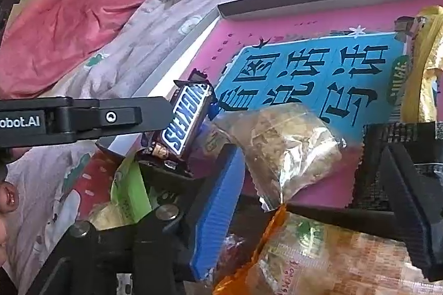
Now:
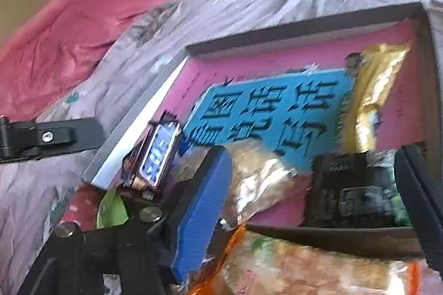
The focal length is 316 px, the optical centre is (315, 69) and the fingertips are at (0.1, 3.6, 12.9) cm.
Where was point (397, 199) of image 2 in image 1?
out of view
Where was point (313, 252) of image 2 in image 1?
[371, 240]
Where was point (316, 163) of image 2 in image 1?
[369, 133]
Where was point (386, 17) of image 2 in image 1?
out of view
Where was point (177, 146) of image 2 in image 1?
[206, 110]
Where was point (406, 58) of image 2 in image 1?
out of view
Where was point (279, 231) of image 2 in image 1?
[325, 213]
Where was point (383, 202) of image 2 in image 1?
out of view
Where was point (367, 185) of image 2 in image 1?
[432, 161]
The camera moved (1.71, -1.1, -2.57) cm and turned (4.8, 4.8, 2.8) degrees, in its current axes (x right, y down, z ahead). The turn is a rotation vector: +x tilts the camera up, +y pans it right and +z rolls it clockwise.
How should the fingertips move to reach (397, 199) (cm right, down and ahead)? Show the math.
Match in image 1: out of view, so can't triangulate
Depth by eye ≈ 14.7 cm
Right of the camera ≈ 4.2 cm
Down from the camera ≈ 6.6 cm
Offset = (right, down, depth) - fingertips = (4.2, 6.6, 14.7) - (0.1, 3.6, 12.9) = (4.1, 3.0, 1.8) cm
Between the fingers? no
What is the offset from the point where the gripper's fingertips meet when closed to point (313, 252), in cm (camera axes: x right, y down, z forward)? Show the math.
Match in image 1: (371, 240)
Lens distortion: too large to triangulate
Depth by eye ≈ 13.0 cm
Right of the camera ≈ -0.1 cm
Down from the camera ≈ 8.6 cm
Offset = (right, down, depth) - fingertips = (-0.1, 8.6, 13.0) - (0.1, 3.6, 12.9) = (-0.2, 5.0, 0.1) cm
Between the fingers? no
